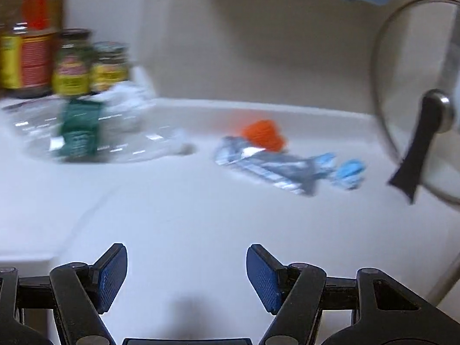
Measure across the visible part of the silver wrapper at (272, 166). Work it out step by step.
Physical size ≈ 14.3 cm
Endpoints: (216, 150), (316, 179)
Size in the image = √((316 - 216)² + (179 - 150)²) = 104 px
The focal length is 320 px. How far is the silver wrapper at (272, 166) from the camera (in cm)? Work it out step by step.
Depth = focal length · physical size / size in the image = 320 · 14.3 / 104 = 44.0 cm
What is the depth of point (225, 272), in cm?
27.2
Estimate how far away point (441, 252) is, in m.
0.316
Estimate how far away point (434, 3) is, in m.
0.391
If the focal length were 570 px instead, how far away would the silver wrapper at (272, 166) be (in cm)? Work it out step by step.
Depth = focal length · physical size / size in the image = 570 · 14.3 / 104 = 78.4 cm
